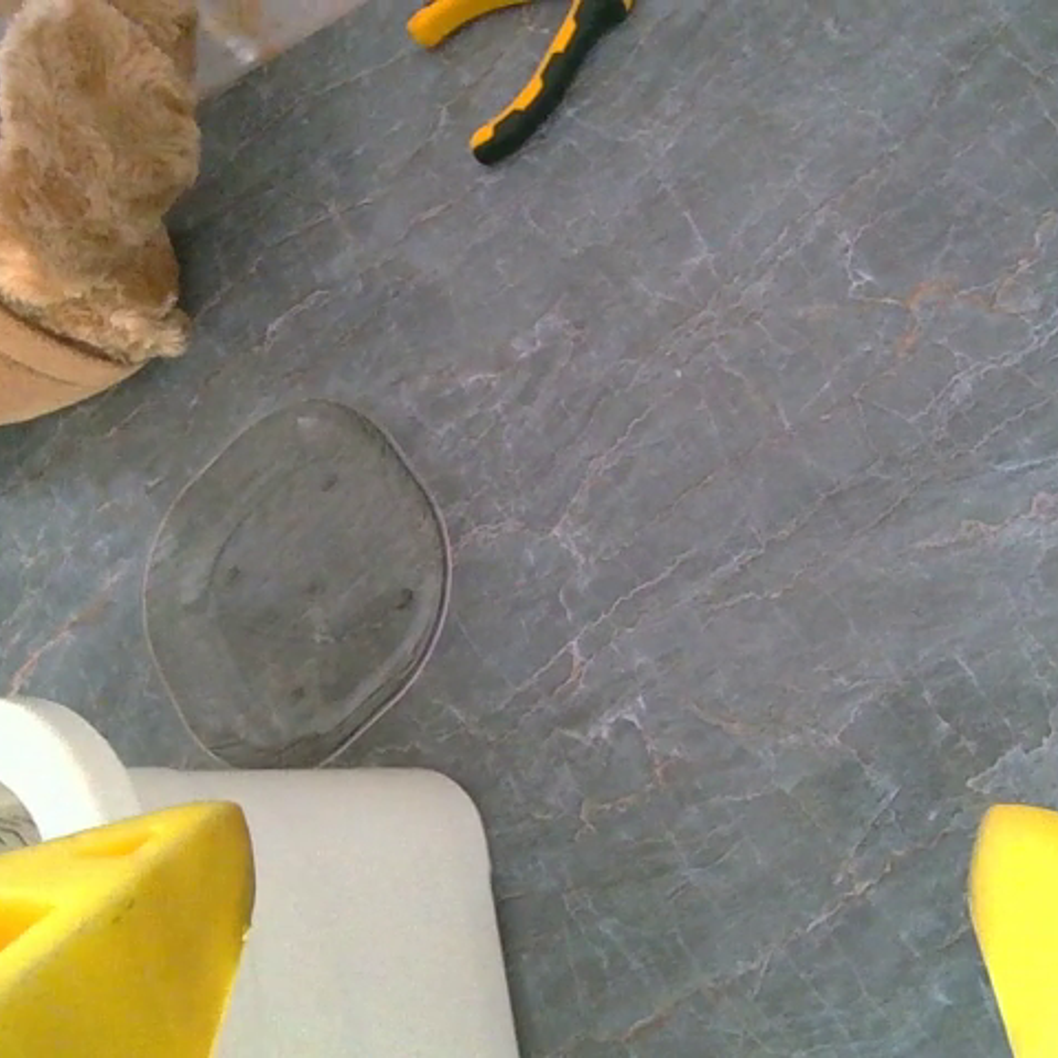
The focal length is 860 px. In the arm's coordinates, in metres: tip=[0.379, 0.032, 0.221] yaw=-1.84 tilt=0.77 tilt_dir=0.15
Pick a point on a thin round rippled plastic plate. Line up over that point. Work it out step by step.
Thin round rippled plastic plate: at (300, 556)
Where the gripper would land: (846, 768)
Offset right in the image ~ -0.222 m
Offset up in the image ~ 0.085 m
Image right, in the arm's axes = (cos(yaw), sin(yaw)) = (cos(-1.84), sin(-1.84)) = (-0.266, -0.964)
Image up, in the arm's axes = (-sin(yaw), cos(yaw)) = (0.964, -0.266)
Move = offset right * image right + offset up * image up = -0.222 * (-0.266, -0.964) + 0.085 * (0.964, -0.266) = (0.141, 0.191) m
Target = tip + move = (0.379, 0.032) + (0.141, 0.191) = (0.520, 0.223) m
Length of the move = sqrt(0.141**2 + 0.191**2) = 0.237 m
Lined up before moving (within 0.02 m)? 0.237 >= 0.02, so no
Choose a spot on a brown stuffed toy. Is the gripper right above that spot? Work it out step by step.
Brown stuffed toy: at (36, 263)
Where the gripper would land: (846, 768)
Offset right in the image ~ -0.291 m
Offset up in the image ~ 0.194 m
Image right, in the arm's axes = (cos(yaw), sin(yaw)) = (cos(-1.84), sin(-1.84)) = (-0.266, -0.964)
Image up, in the arm's axes = (-sin(yaw), cos(yaw)) = (0.964, -0.266)
Move = offset right * image right + offset up * image up = -0.291 * (-0.266, -0.964) + 0.194 * (0.964, -0.266) = (0.264, 0.229) m
Target = tip + move = (0.379, 0.032) + (0.264, 0.229) = (0.643, 0.261) m
Length of the move = sqrt(0.264**2 + 0.229**2) = 0.349 m
Lined up (within 0.02 m)? 0.349 >= 0.02, so no
